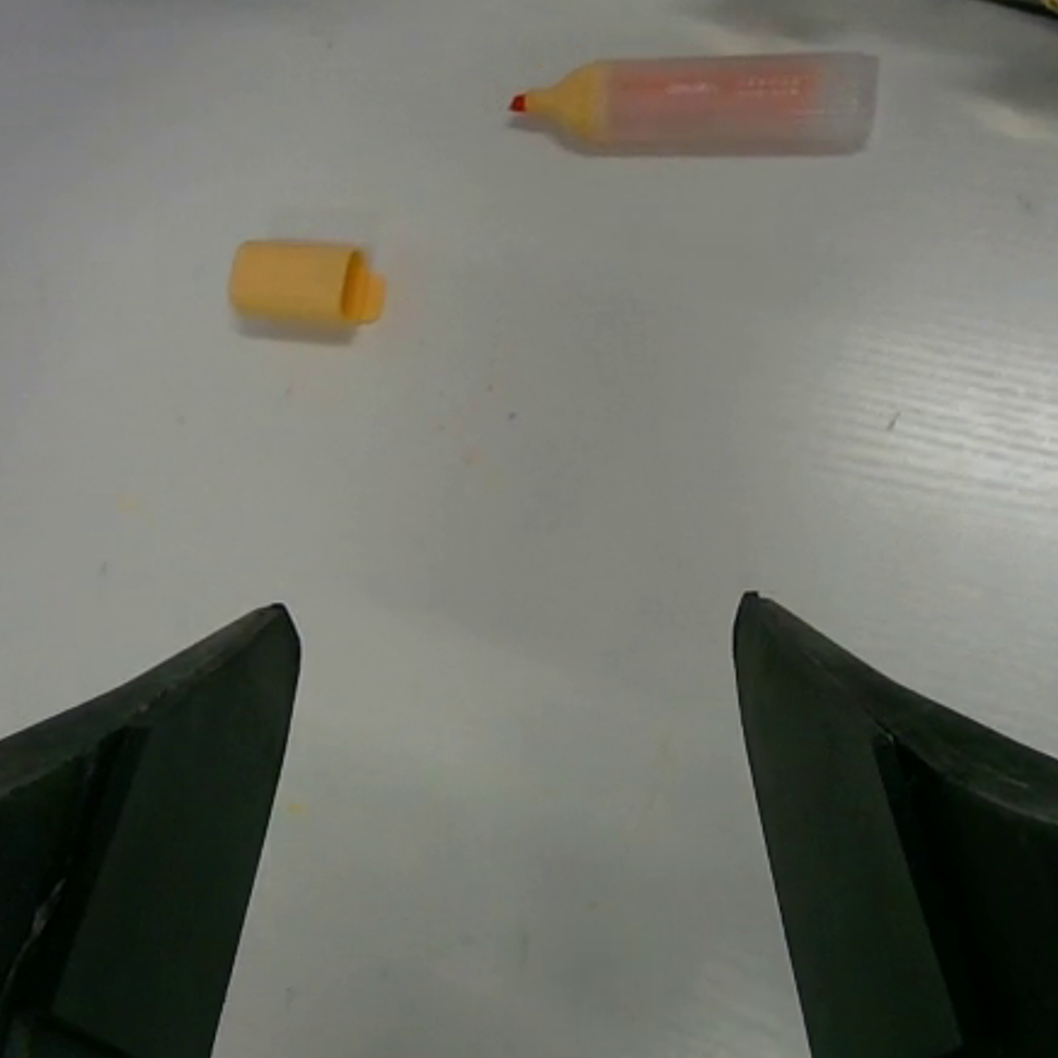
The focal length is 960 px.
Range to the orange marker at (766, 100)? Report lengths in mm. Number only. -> 255
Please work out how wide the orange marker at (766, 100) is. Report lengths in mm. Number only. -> 24
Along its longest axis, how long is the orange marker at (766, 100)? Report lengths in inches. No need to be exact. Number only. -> 4
